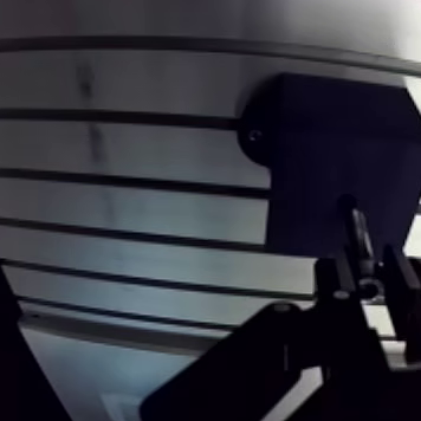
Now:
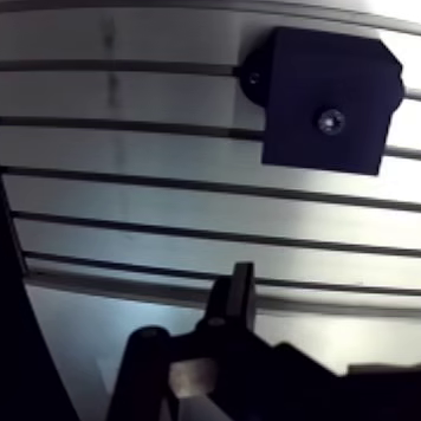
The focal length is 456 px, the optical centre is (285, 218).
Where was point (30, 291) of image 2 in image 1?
[26, 334]
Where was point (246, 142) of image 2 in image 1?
[248, 200]
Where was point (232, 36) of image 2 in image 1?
[228, 83]
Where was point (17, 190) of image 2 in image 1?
[3, 239]
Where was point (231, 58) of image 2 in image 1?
[227, 110]
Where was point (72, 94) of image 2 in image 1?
[51, 146]
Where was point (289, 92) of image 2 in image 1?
[298, 177]
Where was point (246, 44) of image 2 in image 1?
[245, 93]
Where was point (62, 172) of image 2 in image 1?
[48, 223]
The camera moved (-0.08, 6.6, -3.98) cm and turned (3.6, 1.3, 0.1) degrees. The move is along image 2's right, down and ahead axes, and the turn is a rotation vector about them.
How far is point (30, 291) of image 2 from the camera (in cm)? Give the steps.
Same point in image 1: (26, 334)
Lens distortion: too large to triangulate
Depth by eye ≈ 42.7 cm
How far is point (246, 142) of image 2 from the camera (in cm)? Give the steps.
Same point in image 1: (248, 200)
Lens distortion: small
Corrected for the turn = (248, 200) rotated by (-3.6, -1.3, -0.1) degrees = (238, 229)
Disparity in y = 229 - 142 = 87 px
Pixels from centre = 229 - 218 = 11 px
Depth = (focal length * move down - pixels from centre * move ahead) / disparity = (456 * 6.6 - 11 * (-3.98)) / 87 = (3009.6 - (-43.78)) / 87 = 3053.38 / 87 = 35.1 cm
